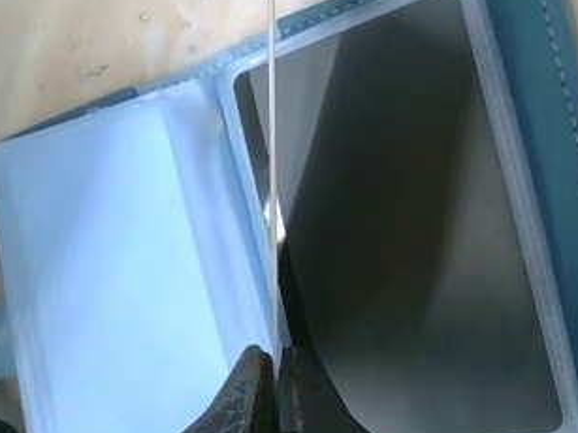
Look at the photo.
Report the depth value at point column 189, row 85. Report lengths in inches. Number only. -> 8
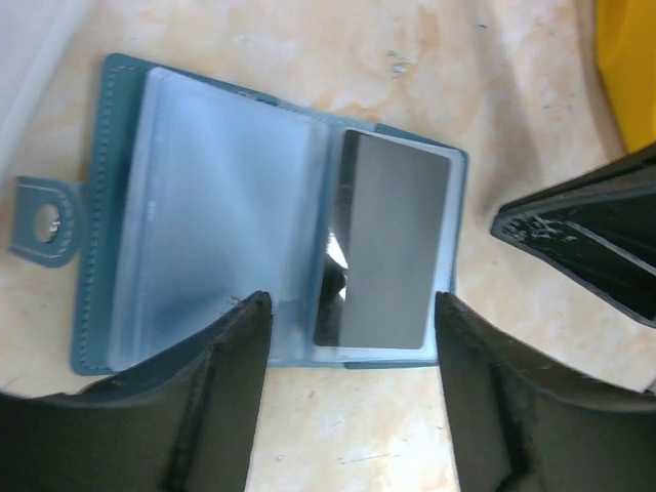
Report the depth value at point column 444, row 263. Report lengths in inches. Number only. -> 8
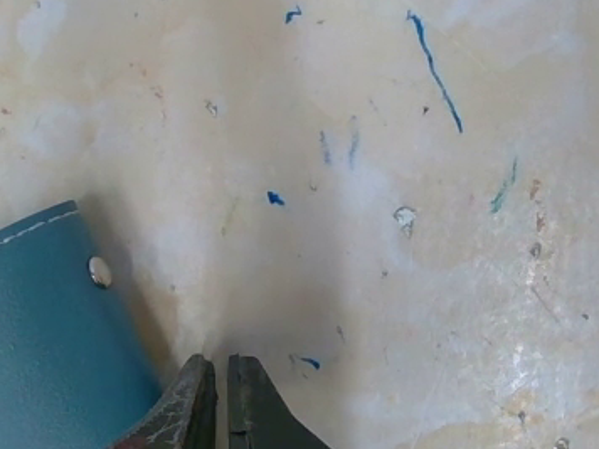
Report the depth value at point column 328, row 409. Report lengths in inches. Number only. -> 6
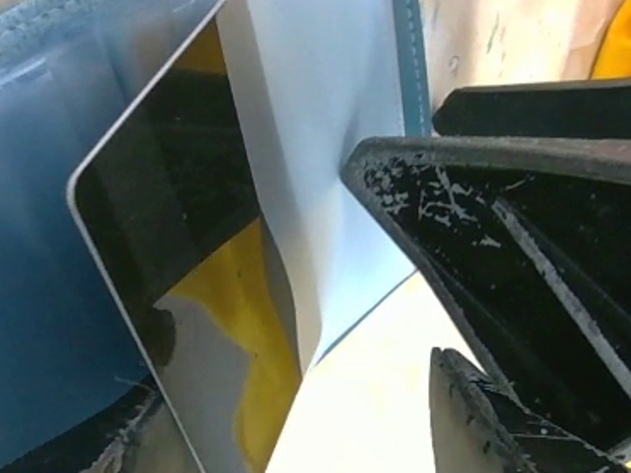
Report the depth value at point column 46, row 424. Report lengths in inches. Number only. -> 5
